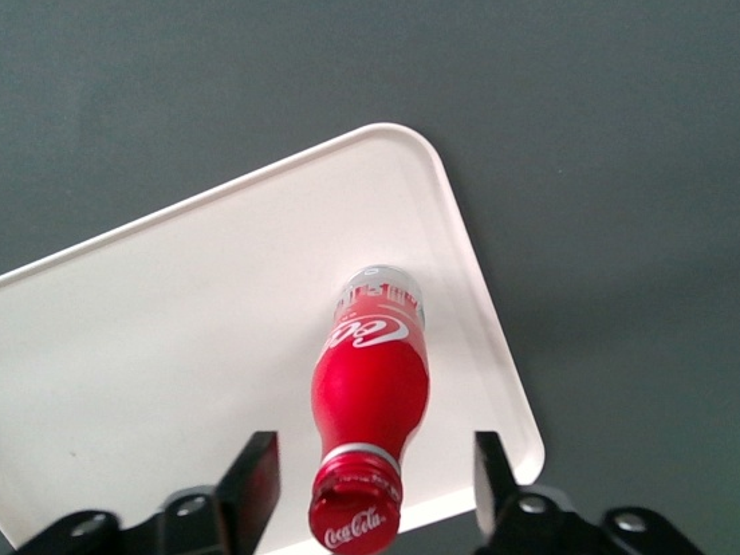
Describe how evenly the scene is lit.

Fairly even, soft lighting

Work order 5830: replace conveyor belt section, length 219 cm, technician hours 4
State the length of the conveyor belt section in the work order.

219 cm

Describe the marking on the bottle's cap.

The cap has white, flowing script lettering that reads Coca-Cola.

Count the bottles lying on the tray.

There is one bottle on the tray.

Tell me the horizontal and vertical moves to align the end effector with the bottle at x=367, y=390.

Translate 0.2 centimetres left and 0.9 centimetres up.

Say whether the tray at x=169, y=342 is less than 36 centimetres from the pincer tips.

yep

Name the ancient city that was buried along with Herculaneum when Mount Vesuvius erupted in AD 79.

The city was Pompeii.

